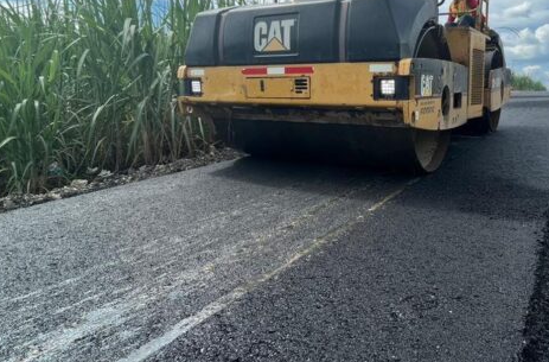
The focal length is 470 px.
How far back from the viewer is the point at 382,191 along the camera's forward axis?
3.19 m

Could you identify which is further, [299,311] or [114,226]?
[114,226]

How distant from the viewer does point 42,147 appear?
4.04 meters

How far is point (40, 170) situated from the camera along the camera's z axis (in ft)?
13.1

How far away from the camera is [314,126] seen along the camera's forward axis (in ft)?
11.3

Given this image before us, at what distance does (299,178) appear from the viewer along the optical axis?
360cm

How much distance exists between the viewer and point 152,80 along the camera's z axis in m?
4.79

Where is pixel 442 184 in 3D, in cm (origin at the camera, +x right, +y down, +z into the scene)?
(125, 3, 333)

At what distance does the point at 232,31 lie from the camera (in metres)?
3.57

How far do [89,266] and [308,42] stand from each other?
188cm

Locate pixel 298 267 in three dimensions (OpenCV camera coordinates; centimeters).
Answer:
(11, 37, 207)

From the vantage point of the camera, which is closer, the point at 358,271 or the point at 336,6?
the point at 358,271

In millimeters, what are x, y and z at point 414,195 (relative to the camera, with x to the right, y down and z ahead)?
(956, 97, 3086)

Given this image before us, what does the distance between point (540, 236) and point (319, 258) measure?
1183 millimetres

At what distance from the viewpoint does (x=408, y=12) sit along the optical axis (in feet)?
9.45

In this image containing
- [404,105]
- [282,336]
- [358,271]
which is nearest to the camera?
[282,336]

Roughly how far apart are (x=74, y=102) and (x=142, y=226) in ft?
7.27

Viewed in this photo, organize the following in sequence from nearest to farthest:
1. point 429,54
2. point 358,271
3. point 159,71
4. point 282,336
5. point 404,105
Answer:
1. point 282,336
2. point 358,271
3. point 404,105
4. point 429,54
5. point 159,71

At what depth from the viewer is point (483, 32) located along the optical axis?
4.48 m

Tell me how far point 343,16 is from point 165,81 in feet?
7.48

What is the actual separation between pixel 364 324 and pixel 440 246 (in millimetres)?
811

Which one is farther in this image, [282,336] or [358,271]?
[358,271]

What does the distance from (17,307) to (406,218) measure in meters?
1.81
